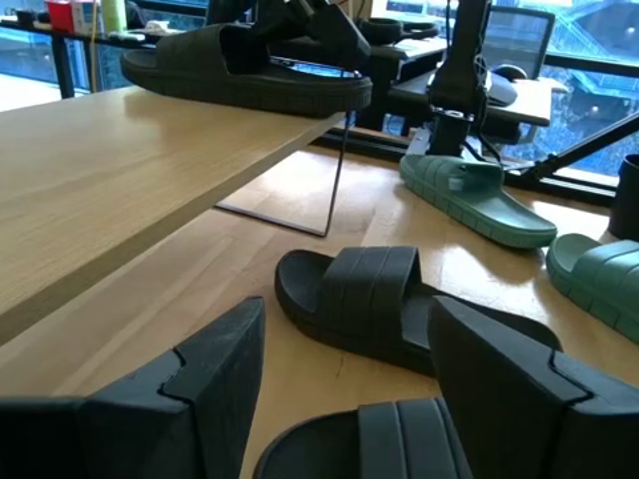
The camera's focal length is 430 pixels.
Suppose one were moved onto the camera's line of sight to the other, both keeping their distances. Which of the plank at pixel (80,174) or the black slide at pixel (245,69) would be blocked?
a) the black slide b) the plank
a)

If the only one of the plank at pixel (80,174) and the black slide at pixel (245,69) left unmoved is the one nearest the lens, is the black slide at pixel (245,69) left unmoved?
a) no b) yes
a)

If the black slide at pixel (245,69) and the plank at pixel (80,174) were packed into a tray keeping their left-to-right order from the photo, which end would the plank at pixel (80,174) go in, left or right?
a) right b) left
b)

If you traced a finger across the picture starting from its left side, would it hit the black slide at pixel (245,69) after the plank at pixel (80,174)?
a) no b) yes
b)

